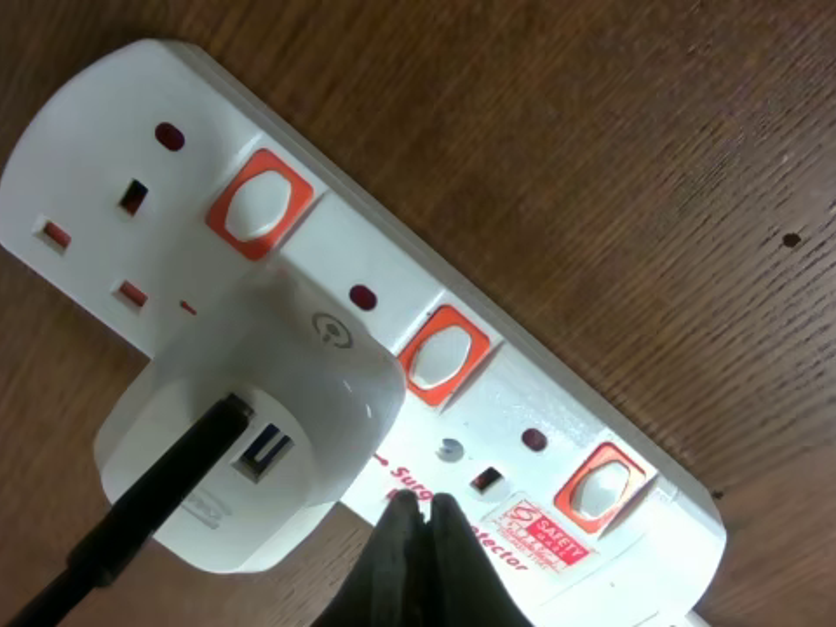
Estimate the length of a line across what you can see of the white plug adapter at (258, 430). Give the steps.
Actual span ≈ 4.8 cm
Edge pixels: (163, 349), (338, 499)
Apparent span = √((338 − 163)² + (499 − 349)²) = 230 px
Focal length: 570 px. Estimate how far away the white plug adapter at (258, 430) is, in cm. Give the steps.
Depth = focal length × actual span / apparent span = 570 × 4.8 / 230 = 11.9 cm
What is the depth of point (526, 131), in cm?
14.3
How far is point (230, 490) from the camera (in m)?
0.117
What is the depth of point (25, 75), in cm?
15.8
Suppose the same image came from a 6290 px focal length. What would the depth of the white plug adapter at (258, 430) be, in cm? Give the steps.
Depth = focal length × actual span / apparent span = 6290 × 4.8 / 230 = 131.3 cm
